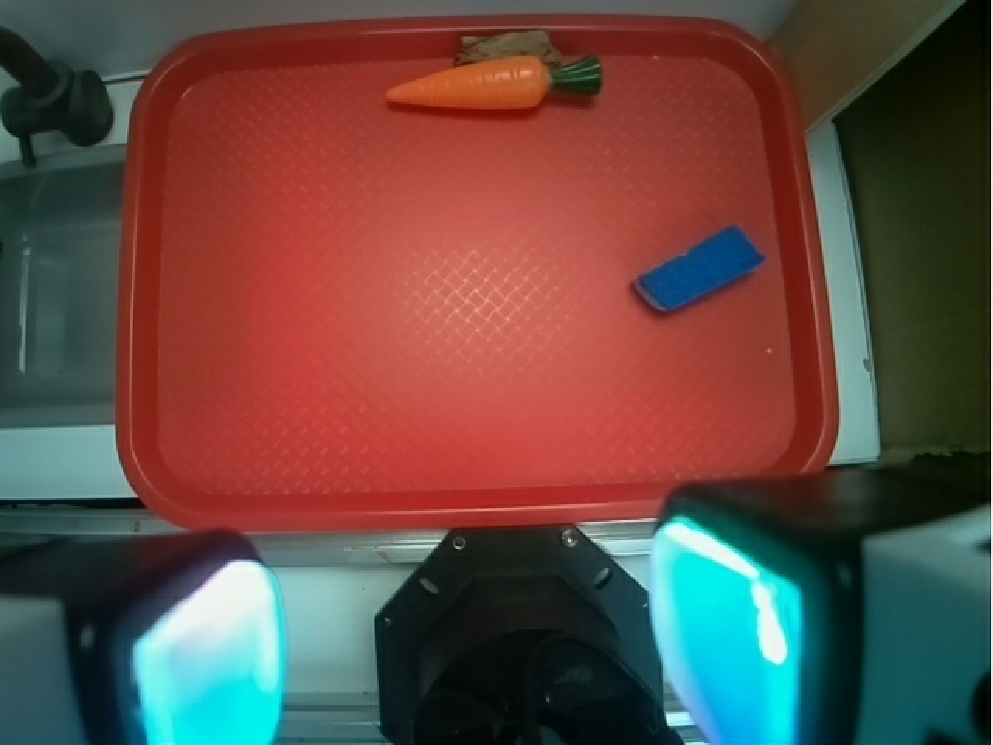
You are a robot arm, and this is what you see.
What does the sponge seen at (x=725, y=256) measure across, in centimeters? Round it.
roughly 3 cm

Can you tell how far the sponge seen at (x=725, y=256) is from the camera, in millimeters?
roughly 303 mm

